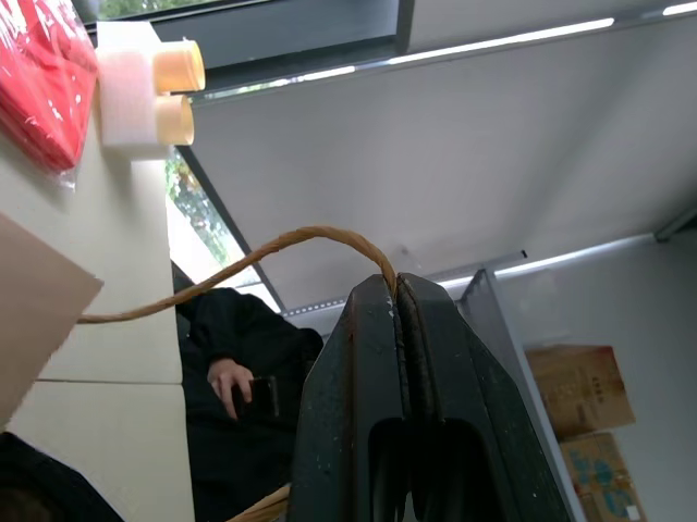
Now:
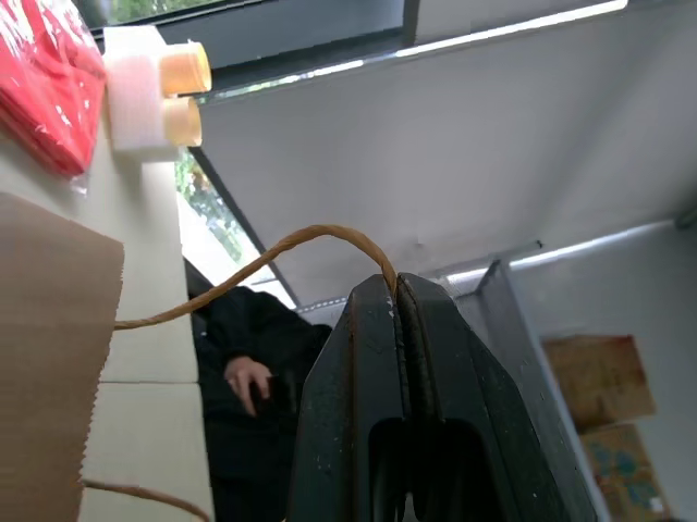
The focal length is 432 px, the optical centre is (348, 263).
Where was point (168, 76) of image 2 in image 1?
[161, 73]
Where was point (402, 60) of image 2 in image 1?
[395, 67]
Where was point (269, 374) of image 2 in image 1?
[252, 377]
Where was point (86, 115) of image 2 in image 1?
[77, 109]
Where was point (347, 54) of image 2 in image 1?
[340, 60]
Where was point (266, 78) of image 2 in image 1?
[257, 81]
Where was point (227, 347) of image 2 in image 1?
[210, 349]
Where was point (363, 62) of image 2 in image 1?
[355, 68]
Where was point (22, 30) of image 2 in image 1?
[15, 21]
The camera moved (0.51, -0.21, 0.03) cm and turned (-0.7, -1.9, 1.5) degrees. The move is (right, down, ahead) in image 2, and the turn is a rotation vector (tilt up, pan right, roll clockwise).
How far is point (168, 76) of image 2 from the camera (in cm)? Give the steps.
In image 1: (161, 73)
Lens distortion: small
Without the rotation = (161, 73) rotated by (0.7, 1.9, -1.5) degrees = (172, 74)
Disparity in x = 172 − 168 = 4 px, too small to triangulate
Depth ≈ 53.6 cm
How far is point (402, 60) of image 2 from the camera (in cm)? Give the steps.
In image 1: (395, 67)
Lens distortion: small
Without the rotation = (395, 67) rotated by (0.7, 1.9, -1.5) degrees = (405, 58)
Disparity in x = 405 − 402 = 3 px, too small to triangulate
Depth ≈ 92.5 cm
